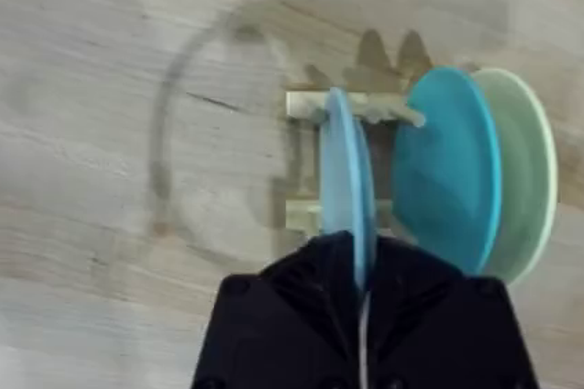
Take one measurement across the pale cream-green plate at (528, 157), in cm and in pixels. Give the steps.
Real span ≈ 9.4 cm
Edges: (513, 73), (524, 275)
Span in the image = sqrt((524 - 513)^2 + (275 - 73)^2) = 202 px
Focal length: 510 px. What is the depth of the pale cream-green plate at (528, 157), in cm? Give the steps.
Depth = focal length * real span / span in the image = 510 * 9.4 / 202 = 23.7 cm
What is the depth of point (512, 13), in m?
0.31
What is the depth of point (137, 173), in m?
0.30
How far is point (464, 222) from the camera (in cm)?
23.5
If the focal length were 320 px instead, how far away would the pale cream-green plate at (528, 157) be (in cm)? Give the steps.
Depth = focal length * real span / span in the image = 320 * 9.4 / 202 = 14.9 cm
